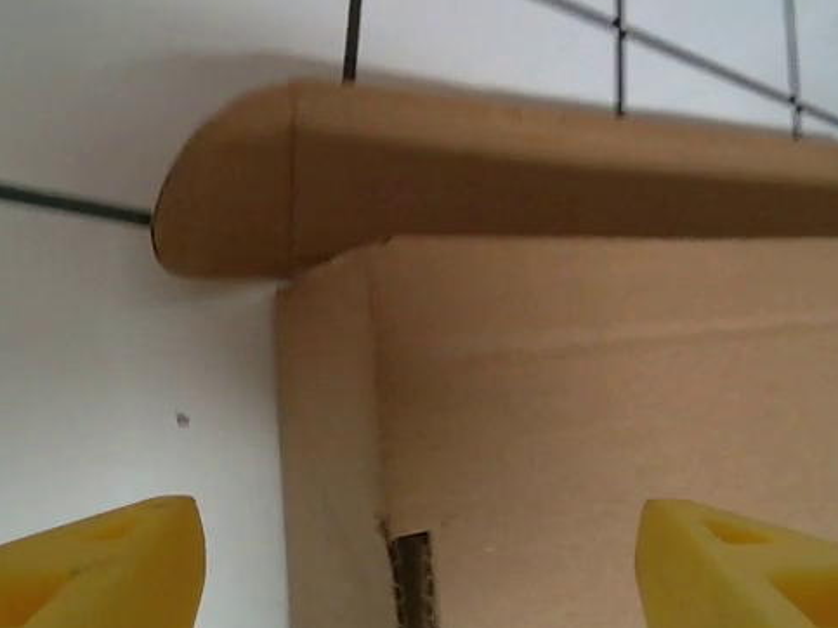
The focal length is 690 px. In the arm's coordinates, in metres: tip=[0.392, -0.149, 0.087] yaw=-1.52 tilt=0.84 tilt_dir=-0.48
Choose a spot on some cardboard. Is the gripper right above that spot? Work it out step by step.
Cardboard: pixel (311, 172)
Spot straight below the gripper: (257, 495)
Offset right in the image ≈ 0.008 m
Offset up in the image ≈ 0.078 m
Image right, in the arm's axes = (cos(yaw), sin(yaw)) = (cos(-1.52), sin(-1.52)) = (0.051, -0.999)
Image up, in the arm's axes = (-sin(yaw), cos(yaw)) = (0.999, 0.051)
Move = offset right * image right + offset up * image up = 0.008 * (0.051, -0.999) + 0.078 * (0.999, 0.051) = (0.078, -0.004) m
New position = tip + move = (0.392, -0.149) + (0.078, -0.004) = (0.470, -0.153) m
Length of the move = sqrt(0.078^2 + (-0.004)^2) = 0.078 m
Lined up (within 0.02 m)? 0.078 >= 0.02, so no
